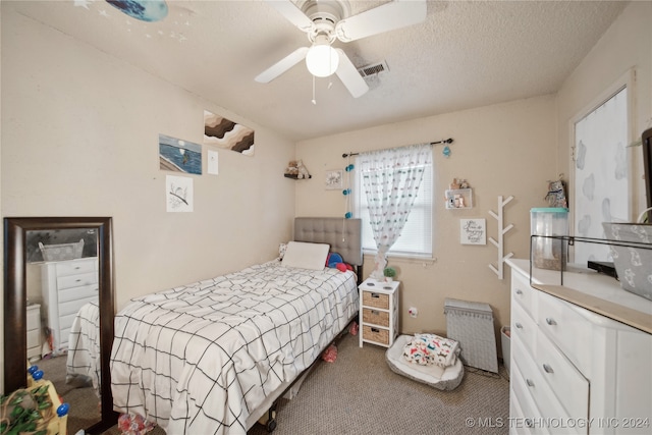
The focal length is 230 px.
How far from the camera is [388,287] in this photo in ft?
8.00

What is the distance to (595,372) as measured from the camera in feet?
2.06

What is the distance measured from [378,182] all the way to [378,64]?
1386mm

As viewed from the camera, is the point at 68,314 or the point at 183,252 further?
the point at 183,252

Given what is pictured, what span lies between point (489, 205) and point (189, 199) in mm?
2972

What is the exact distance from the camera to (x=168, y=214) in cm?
195

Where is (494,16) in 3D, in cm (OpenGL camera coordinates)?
(95, 113, -128)

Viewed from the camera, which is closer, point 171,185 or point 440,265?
point 171,185

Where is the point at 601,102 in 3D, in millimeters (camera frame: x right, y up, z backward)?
(1765, 737, -1448)

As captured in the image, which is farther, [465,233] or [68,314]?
[465,233]

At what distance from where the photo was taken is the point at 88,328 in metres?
1.51

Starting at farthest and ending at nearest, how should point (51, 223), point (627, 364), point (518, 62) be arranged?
point (518, 62)
point (51, 223)
point (627, 364)

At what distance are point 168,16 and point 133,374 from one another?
7.04ft

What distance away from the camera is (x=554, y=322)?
2.79 ft

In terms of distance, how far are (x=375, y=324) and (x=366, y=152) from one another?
80.6 inches

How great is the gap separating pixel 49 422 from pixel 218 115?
2.39 meters

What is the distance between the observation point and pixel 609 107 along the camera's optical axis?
140cm

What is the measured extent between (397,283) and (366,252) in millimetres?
573

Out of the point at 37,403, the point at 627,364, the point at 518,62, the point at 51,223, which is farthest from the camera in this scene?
the point at 518,62

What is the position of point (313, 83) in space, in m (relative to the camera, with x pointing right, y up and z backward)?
(-0.11, 1.13, -1.91)

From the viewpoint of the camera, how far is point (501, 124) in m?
2.29

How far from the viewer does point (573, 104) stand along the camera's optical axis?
5.90 ft

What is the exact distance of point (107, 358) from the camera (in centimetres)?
156
